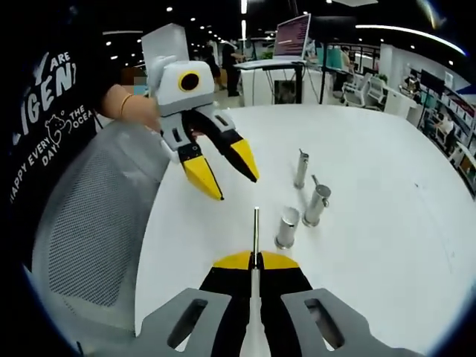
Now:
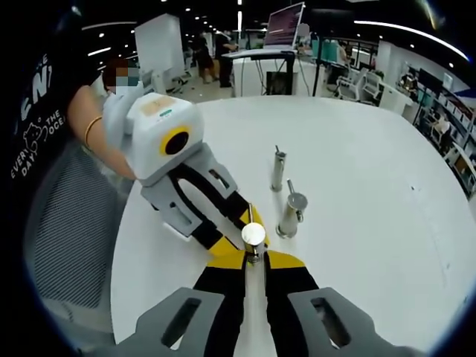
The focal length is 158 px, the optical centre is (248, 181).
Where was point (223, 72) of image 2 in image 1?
[230, 81]
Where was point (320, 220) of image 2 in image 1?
[338, 212]
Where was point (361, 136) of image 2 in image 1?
[368, 140]
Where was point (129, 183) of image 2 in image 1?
[155, 183]
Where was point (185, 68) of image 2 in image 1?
hidden
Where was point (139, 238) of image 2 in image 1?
[171, 233]
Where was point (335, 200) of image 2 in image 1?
[349, 195]
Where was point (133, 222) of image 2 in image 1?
[163, 219]
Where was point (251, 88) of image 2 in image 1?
[262, 97]
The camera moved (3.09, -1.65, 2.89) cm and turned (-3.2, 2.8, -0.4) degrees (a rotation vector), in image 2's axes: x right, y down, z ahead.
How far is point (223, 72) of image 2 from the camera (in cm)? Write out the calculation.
In image 1: (230, 81)
Lens distortion: too large to triangulate
Estimated depth ≈ 287.1 cm
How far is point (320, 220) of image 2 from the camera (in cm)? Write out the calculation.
In image 1: (338, 212)
Lens distortion: too large to triangulate
Estimated depth ≈ 19.2 cm
